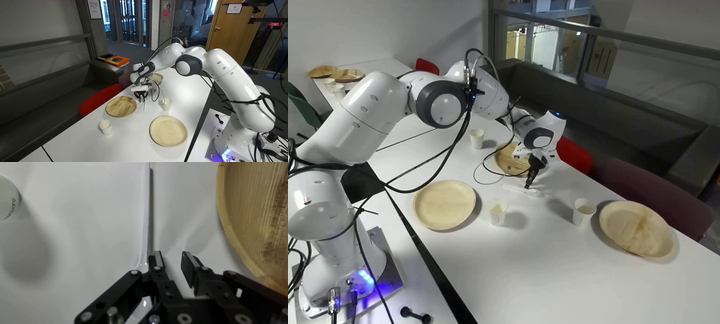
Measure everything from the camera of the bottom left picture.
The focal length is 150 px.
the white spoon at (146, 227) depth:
173 millimetres
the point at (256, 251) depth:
154 millimetres
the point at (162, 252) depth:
175 millimetres
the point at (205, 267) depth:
124 millimetres
